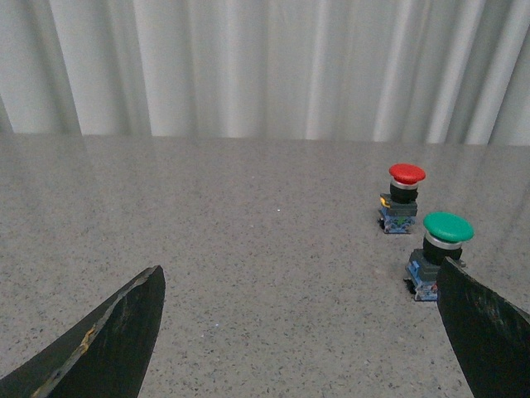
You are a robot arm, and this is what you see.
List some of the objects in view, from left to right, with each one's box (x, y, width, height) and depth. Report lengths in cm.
red push button switch: [389, 163, 37, 22]; 34.9 cm
green push button switch: [423, 212, 51, 31]; 26.8 cm

